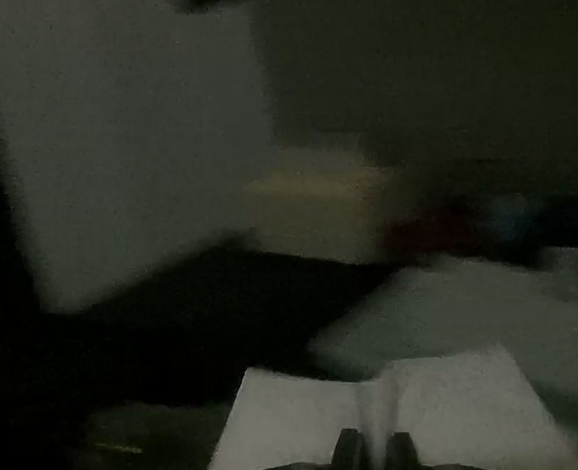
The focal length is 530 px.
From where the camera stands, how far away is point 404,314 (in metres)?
0.353

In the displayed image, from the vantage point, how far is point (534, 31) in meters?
0.456

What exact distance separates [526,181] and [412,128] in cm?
14.7

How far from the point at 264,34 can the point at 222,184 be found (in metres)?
0.276

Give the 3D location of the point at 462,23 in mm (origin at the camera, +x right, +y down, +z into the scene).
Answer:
(169, -223, 510)

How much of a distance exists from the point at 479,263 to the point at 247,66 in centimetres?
51.3

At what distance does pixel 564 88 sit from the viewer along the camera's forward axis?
45.4 centimetres

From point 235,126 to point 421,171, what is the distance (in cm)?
33.6

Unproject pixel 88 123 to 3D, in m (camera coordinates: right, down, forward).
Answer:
(-0.469, -0.268, 1.182)

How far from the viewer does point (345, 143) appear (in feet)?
1.671

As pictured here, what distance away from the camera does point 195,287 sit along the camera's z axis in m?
0.528

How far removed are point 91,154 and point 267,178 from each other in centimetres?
79.1

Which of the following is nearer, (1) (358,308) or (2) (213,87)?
(1) (358,308)

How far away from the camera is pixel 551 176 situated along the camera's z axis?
1.617 ft

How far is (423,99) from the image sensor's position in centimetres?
57.7

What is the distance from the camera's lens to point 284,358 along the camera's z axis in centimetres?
37.3

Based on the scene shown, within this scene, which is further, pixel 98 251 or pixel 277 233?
pixel 98 251

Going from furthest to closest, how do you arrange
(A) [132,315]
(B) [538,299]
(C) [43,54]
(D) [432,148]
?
(C) [43,54], (D) [432,148], (A) [132,315], (B) [538,299]

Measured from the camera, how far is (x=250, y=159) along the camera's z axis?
0.831 meters

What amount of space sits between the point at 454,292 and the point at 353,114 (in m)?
0.357

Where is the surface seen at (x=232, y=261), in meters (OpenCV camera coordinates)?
(-0.060, 0.026, 0.569)

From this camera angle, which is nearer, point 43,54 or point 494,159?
point 494,159

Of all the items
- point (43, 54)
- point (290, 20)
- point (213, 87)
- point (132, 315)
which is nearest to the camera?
point (132, 315)
